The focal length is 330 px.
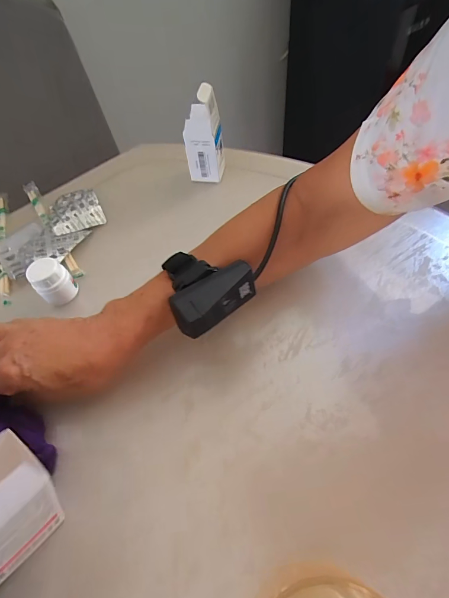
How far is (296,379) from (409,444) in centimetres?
9.7

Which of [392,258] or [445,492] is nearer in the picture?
[445,492]

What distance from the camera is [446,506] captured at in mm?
233

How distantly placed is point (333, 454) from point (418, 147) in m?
0.226

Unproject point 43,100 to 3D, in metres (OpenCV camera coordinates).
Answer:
(-0.339, -0.371, 0.620)

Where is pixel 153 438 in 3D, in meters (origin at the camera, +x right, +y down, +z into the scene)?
(-0.058, 0.114, 0.269)

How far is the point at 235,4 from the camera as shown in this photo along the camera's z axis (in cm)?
70.1

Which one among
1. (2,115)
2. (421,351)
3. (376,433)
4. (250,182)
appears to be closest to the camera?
(376,433)

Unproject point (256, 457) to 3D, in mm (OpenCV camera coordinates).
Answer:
(25, 123, 257)

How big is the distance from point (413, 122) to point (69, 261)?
0.359m

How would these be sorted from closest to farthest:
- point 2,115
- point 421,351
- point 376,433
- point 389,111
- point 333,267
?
point 389,111 < point 376,433 < point 421,351 < point 333,267 < point 2,115

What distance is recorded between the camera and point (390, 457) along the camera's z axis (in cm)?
25.3

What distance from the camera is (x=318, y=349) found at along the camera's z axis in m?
0.307

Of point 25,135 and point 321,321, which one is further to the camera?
point 25,135

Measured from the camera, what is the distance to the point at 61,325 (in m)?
0.280

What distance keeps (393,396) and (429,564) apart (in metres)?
0.110

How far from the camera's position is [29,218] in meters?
0.441

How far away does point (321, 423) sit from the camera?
0.270 m

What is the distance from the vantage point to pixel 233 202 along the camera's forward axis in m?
0.470

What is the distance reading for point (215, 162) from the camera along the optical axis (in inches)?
17.02

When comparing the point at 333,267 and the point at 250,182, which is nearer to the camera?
the point at 333,267

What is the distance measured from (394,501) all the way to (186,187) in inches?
16.70

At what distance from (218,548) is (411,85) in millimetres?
331
